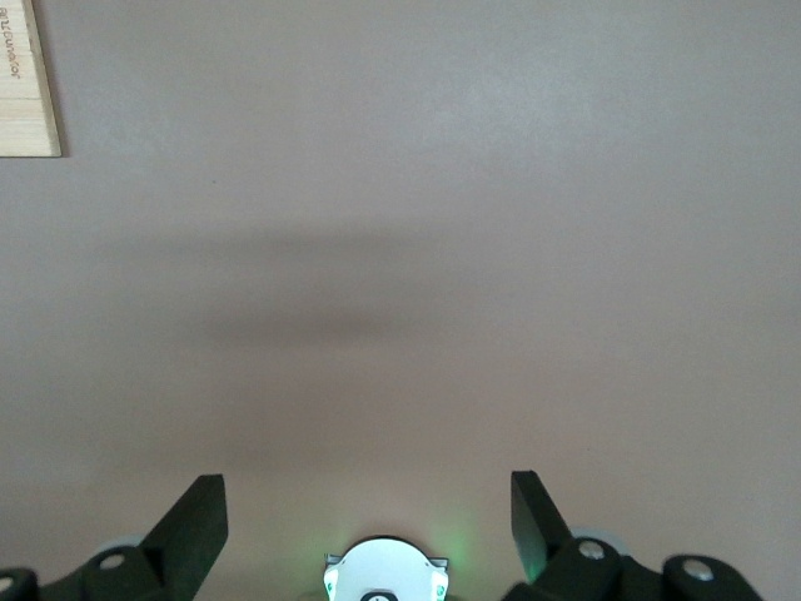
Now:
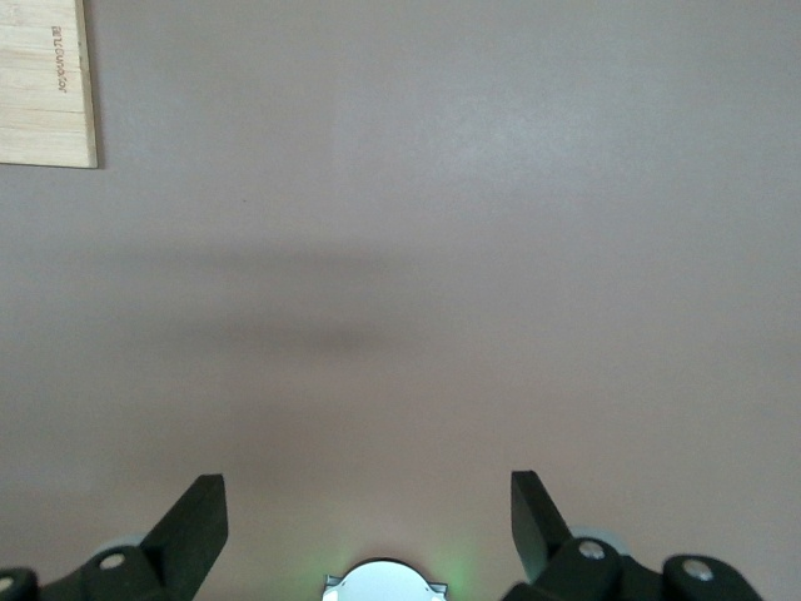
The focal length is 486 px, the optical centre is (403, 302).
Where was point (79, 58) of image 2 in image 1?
[29, 40]
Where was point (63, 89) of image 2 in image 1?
[16, 75]
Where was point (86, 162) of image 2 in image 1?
[49, 150]
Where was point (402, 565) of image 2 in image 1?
[401, 542]
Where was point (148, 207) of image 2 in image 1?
[117, 194]
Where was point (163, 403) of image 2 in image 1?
[151, 393]
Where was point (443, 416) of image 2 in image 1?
[433, 391]
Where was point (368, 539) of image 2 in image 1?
[366, 517]
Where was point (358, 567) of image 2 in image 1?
[358, 545]
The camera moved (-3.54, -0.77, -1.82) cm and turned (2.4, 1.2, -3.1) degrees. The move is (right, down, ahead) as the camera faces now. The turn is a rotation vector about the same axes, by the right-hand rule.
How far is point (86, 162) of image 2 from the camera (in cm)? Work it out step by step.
In image 1: (49, 150)
Lens distortion: small
Without the rotation = (49, 150) rotated by (-2.4, -1.2, 3.1) degrees = (46, 151)
Shift in x = 46 - 86 = -40 px
Pixels from centre = 46 - 403 = -357 px
Depth = (focal length × move right - pixels from centre × move ahead) / shift = (486 × (-3.54) - (-357) × (-1.82)) / (-40) = (-1720.44 - 649.74) / (-40) = -2370.18 / (-40) = 59.3 cm
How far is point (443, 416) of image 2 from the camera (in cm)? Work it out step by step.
In image 1: (433, 391)
Lens distortion: small
Without the rotation = (433, 391) rotated by (-2.4, -1.2, 3.1) degrees = (418, 413)
Shift in x = 418 - 443 = -25 px
Pixels from centre = 418 - 403 = 15 px
Depth = (focal length × move right - pixels from centre × move ahead) / shift = (486 × (-3.54) - 15 × (-1.82)) / (-25) = (-1720.44 - (-27.3)) / (-25) = -1693.14 / (-25) = 67.7 cm
